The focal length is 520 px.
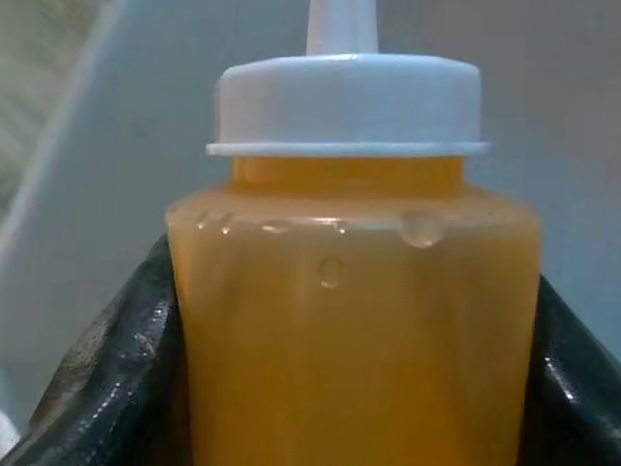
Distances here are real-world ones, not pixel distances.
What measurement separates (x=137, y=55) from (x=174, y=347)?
7.7 cm

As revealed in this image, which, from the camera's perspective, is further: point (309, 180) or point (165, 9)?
point (165, 9)

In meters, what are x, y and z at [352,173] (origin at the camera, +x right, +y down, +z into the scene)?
(0.005, -0.007, 0.063)

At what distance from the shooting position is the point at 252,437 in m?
0.064

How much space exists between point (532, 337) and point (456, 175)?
2.2 centimetres

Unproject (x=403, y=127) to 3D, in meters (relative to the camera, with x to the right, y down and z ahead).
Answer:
(0.011, -0.013, 0.061)

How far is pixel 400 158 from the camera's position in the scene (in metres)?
0.063

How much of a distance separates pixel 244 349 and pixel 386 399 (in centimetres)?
1.8

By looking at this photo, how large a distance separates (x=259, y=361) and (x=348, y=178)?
0.025 meters

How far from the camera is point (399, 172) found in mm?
64

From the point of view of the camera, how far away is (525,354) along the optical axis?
0.210 feet

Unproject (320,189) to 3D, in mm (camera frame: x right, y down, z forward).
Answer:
(1, -5, 63)

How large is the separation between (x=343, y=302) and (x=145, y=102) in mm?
84

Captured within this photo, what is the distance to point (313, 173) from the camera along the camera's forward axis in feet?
0.207

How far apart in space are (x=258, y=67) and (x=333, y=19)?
0.040ft

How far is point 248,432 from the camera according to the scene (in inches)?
2.50

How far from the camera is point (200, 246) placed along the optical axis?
0.197ft

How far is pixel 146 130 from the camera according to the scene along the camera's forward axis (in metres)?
0.122

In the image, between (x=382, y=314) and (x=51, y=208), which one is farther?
(x=51, y=208)

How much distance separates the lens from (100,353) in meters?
0.059
